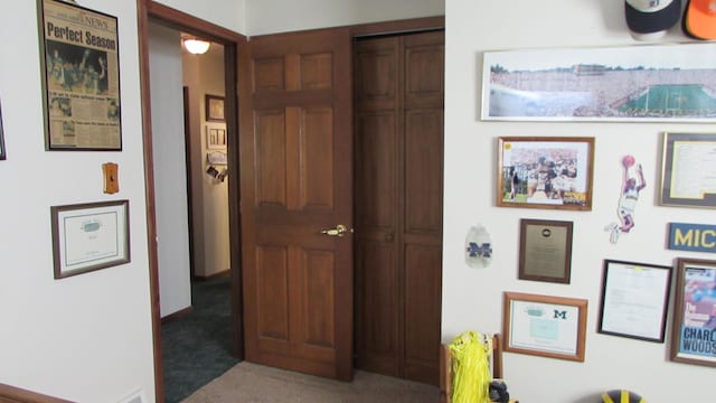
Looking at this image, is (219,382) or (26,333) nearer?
(26,333)

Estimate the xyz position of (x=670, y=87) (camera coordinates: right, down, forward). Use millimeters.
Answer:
(1118, -406, 1674)

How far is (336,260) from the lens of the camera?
2.96 m

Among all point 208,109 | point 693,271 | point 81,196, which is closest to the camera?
point 693,271

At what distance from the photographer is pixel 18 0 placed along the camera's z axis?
178cm

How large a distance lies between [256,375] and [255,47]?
2166mm

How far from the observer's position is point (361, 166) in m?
3.04

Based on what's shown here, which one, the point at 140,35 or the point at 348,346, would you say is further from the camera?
the point at 348,346

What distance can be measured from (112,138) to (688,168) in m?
2.39

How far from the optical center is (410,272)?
116 inches

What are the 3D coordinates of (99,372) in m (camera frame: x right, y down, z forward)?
(-1.20, 0.79, 2.16)

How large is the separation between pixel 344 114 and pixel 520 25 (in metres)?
1.28

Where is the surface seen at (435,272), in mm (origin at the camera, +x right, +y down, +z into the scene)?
(480, 439, 2891)

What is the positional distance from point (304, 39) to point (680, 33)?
202cm

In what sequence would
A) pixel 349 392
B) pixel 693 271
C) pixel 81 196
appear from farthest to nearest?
pixel 349 392 → pixel 81 196 → pixel 693 271

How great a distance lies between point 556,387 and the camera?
190 cm

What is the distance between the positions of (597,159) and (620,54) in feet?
1.28

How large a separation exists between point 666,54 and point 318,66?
1.88m

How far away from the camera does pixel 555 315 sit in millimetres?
1876

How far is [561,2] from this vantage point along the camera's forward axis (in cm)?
178

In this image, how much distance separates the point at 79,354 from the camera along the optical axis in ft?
6.78

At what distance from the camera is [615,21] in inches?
67.7

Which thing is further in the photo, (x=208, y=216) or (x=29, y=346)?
(x=208, y=216)
